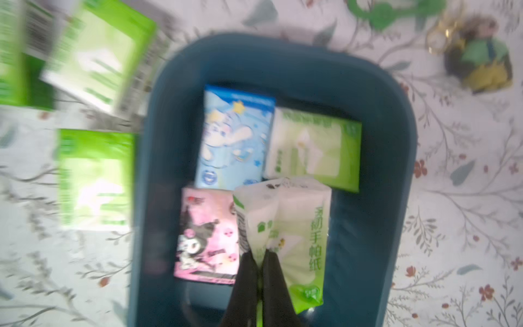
Query: From the camera's view, does putting your hand on the left side of the pink pack at pixel (207, 257) and pushing move the pink pack at pixel (207, 257) toward the green-and-white pack at pixel (315, 147)?
A. yes
B. no
Result: A
Query: If air were blown at the green pack at pixel (97, 154) from the outside inward toward the photo's middle, which way would the green pack at pixel (97, 154) be pushed, right or left?
A. left
B. right
Result: B
Query: Is the green pack at pixel (97, 154)'s pixel x-coordinate less than half the image width?
A. yes
B. no
Result: A
Query: Suppose the green-and-white pack at pixel (315, 147) is moved to where the pink pack at pixel (207, 257) now sits. Which way does it go in the image, left or right?
A. right
B. left
Result: B
